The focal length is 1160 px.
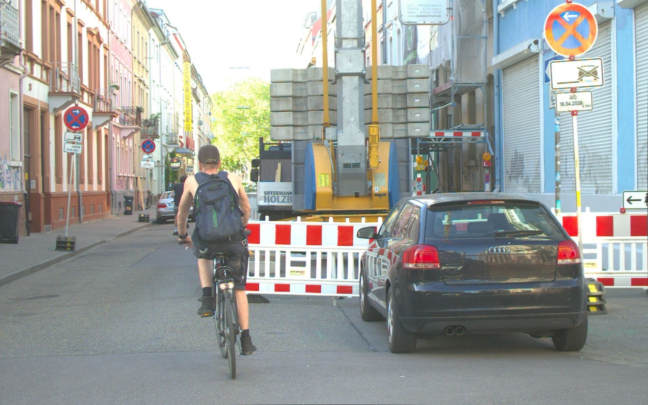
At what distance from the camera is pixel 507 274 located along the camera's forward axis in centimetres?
977

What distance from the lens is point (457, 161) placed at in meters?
33.1

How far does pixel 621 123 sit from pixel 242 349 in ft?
33.0

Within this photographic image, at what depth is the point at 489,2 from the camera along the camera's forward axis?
89.7ft

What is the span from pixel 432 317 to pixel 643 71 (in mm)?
8061

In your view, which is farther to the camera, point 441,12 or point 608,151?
point 441,12

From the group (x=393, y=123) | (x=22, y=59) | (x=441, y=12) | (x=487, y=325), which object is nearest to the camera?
(x=487, y=325)

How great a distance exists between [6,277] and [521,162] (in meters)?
10.8

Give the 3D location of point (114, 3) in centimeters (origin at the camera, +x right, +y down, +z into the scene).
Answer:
(-927, -863, 5161)

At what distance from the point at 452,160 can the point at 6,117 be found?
12.4 m

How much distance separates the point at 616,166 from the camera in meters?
17.6

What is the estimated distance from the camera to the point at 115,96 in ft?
167

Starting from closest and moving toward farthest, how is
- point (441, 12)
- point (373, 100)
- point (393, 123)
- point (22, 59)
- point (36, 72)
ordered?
point (373, 100) < point (393, 123) < point (441, 12) < point (22, 59) < point (36, 72)

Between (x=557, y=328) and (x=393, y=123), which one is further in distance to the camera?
(x=393, y=123)

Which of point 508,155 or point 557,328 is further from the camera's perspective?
point 508,155

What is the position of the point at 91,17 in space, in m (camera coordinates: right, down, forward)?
(-8.88, -6.96, 44.64)

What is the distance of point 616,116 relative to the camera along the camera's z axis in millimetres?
17662

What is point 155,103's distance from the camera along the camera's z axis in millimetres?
72028

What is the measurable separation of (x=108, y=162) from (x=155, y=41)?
78.3 feet

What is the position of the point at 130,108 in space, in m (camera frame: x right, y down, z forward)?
(-9.38, -4.39, 56.55)

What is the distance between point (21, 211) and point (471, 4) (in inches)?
475

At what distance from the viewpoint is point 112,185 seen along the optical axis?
50.6 m

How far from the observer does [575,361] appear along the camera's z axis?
1016 centimetres
